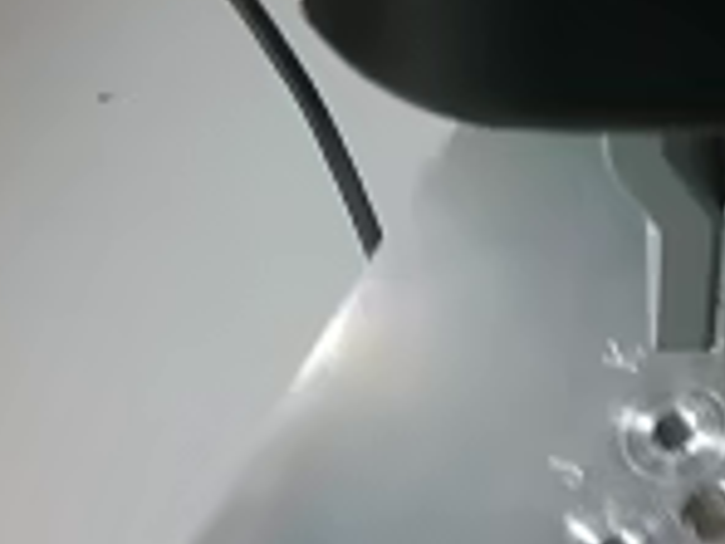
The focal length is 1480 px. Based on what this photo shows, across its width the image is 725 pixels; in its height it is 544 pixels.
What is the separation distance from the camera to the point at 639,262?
22.4cm

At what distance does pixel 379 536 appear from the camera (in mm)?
214

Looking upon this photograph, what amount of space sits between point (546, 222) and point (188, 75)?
1.173 meters

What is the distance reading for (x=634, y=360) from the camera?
21.4 centimetres

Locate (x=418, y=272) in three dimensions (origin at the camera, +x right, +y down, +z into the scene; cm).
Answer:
(0.9, 0.0, 24.0)

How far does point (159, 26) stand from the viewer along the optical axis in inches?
56.70

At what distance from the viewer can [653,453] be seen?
20.4 cm

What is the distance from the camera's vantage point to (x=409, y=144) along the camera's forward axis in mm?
1122

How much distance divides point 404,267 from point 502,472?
0.143 ft

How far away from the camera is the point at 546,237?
234 millimetres

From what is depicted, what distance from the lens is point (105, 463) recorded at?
1.149 meters

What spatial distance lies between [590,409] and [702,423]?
0.67 inches

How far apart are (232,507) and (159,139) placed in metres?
1.139

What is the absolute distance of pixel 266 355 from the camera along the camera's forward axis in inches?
45.13

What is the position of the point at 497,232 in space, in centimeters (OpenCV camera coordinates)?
(2.1, -0.6, 23.8)

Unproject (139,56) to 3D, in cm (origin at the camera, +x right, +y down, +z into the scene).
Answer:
(-20.2, -20.0, 142.4)

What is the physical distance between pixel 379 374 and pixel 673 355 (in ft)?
0.151
